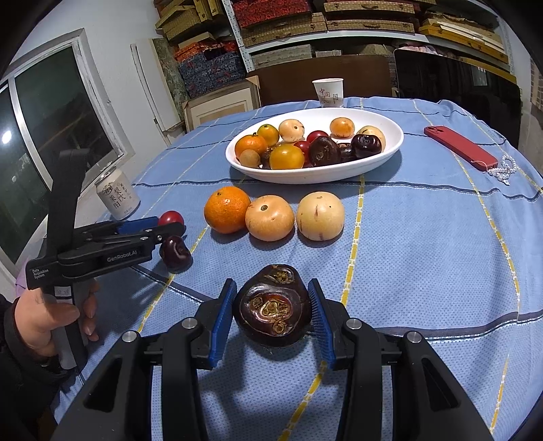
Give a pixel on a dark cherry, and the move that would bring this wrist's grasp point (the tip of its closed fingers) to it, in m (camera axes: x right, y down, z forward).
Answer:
(175,253), offset (-0.092, -0.016, 0.050)

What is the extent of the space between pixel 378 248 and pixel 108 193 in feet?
1.302

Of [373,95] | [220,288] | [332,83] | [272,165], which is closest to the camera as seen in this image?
[220,288]

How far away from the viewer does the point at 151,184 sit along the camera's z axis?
0.386 metres

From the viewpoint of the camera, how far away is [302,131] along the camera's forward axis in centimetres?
30.0

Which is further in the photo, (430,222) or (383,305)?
(430,222)

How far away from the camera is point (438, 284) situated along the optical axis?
0.374ft

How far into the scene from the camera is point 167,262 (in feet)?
0.596

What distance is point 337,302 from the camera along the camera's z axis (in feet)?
0.302

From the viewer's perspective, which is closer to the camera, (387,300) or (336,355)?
(336,355)

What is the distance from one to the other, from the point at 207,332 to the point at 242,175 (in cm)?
25.0

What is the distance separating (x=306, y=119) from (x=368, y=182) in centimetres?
21.6

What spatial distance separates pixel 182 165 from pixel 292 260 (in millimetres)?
357

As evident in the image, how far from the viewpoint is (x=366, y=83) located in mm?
897

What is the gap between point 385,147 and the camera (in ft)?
0.714

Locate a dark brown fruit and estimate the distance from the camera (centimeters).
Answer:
[273,307], 10.0 centimeters

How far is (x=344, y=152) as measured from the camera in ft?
0.693

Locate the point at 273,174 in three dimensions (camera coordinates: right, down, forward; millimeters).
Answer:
(0, -56, 202)

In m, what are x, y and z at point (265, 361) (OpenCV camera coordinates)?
(-0.005, 0.083, 0.115)
